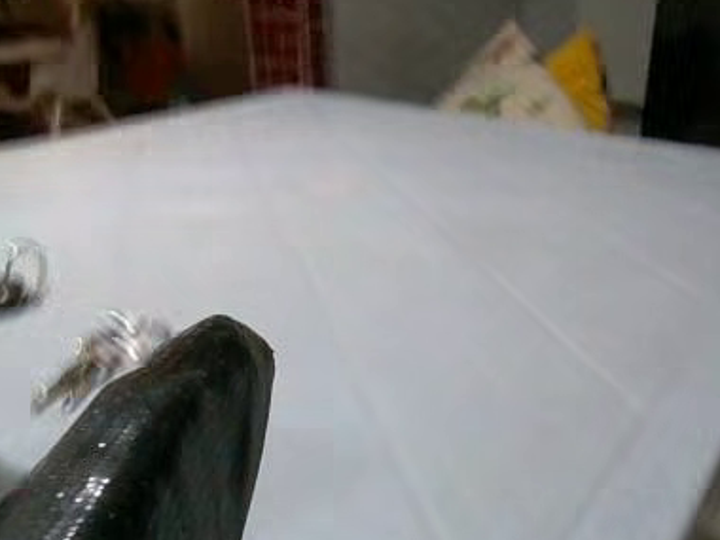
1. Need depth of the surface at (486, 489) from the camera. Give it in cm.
It's roughly 28.2 cm from the lens.
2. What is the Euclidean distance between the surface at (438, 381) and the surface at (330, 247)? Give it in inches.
Close to 8.0 in.
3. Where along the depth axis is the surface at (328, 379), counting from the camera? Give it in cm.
36.9 cm.
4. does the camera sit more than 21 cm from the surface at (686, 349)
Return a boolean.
True
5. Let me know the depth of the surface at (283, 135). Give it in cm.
I'd say 93.7 cm.
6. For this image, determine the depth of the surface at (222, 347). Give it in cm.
Roughly 9.0 cm from the viewpoint.
